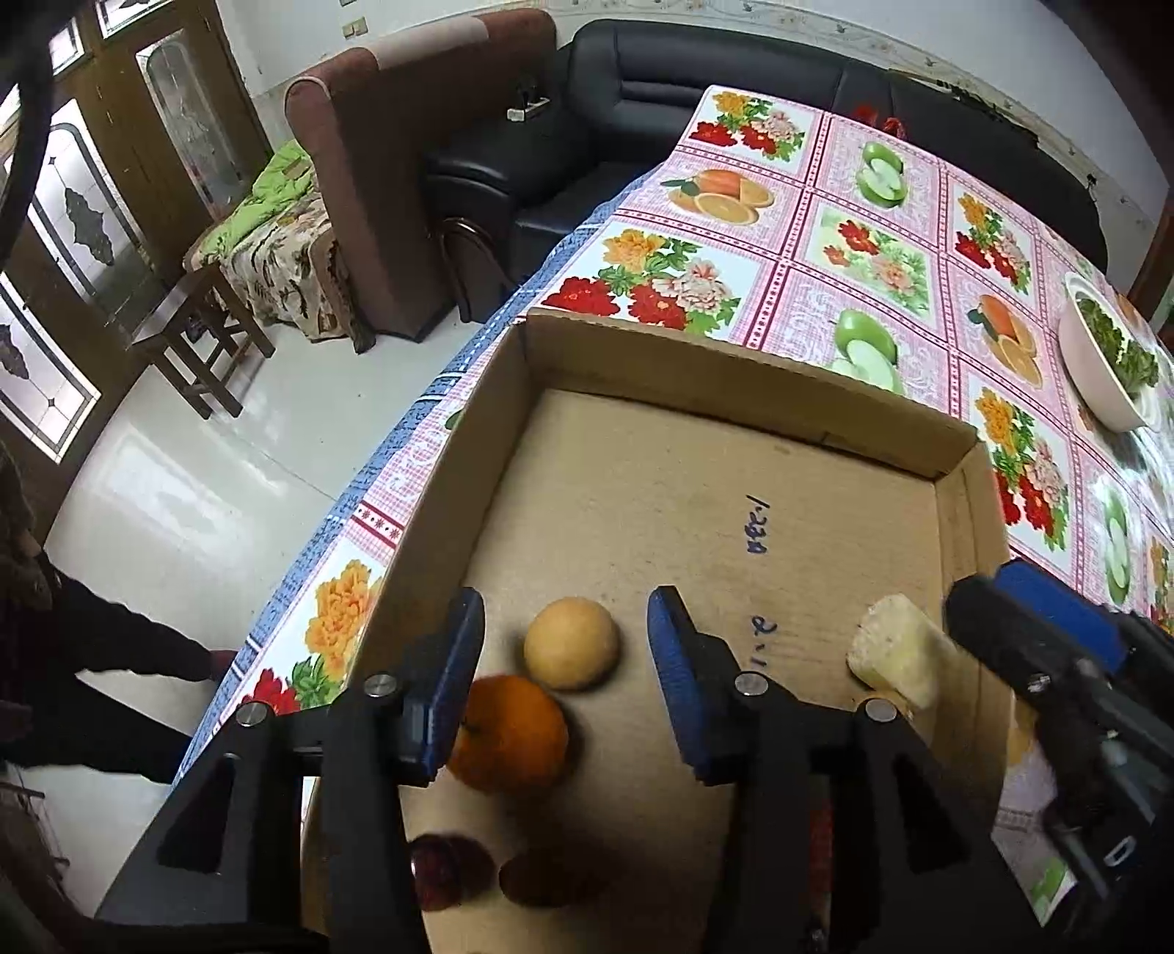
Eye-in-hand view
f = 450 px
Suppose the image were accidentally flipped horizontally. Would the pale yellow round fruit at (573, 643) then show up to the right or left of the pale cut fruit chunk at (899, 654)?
Right
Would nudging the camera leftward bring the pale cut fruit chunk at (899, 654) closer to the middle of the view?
No
